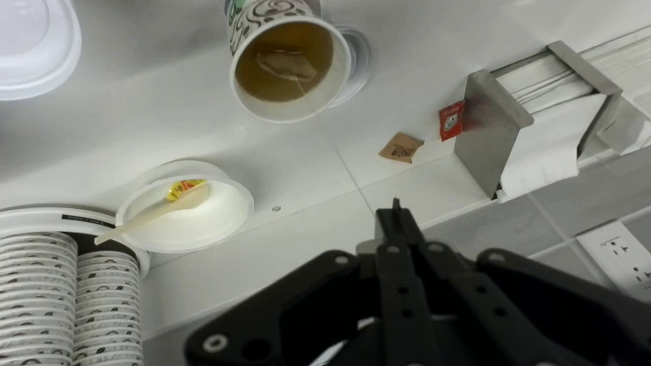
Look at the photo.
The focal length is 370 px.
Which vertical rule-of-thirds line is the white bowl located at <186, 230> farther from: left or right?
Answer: right
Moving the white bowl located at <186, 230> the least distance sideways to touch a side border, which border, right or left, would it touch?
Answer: left
